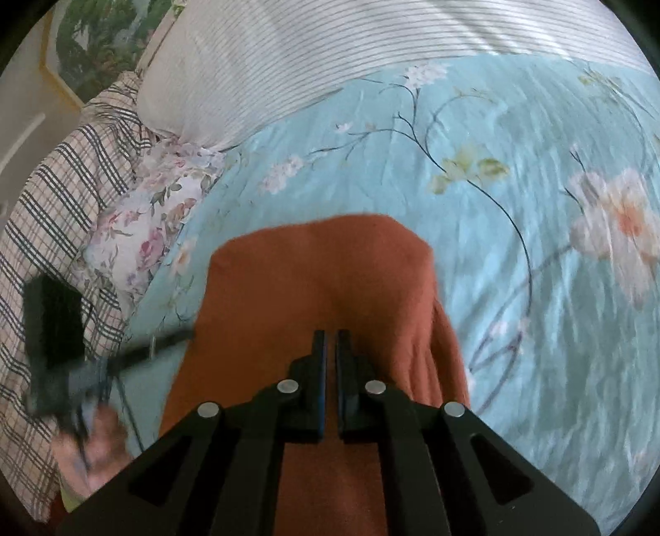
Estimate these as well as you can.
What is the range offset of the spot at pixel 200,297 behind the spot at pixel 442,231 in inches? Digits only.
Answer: 5
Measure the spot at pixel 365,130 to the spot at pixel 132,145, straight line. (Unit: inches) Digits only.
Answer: 26
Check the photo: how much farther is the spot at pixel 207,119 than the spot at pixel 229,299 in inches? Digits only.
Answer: 10
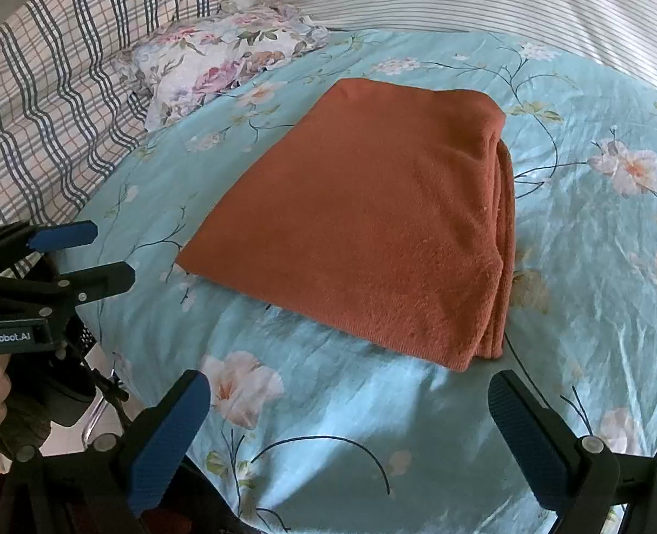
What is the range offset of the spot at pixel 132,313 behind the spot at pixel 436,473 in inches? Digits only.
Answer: 5
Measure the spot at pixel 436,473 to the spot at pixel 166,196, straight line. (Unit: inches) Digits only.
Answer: 15
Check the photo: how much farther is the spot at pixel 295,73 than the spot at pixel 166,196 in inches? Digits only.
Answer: 6
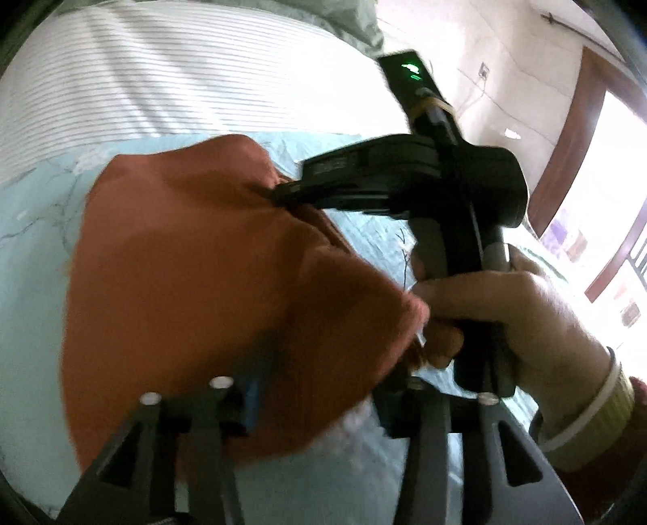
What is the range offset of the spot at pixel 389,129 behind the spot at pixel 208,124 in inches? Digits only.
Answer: 9
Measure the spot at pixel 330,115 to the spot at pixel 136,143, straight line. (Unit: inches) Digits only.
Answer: 15
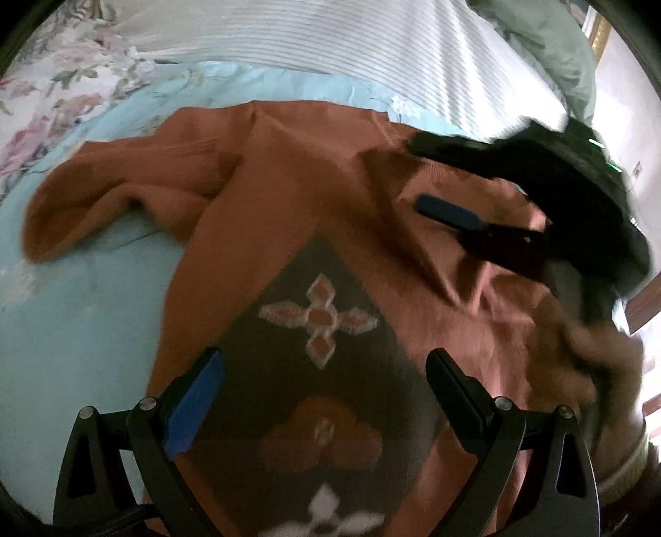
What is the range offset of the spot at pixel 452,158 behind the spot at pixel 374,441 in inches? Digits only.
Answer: 1
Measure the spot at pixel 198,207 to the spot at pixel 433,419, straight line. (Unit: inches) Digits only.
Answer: 8
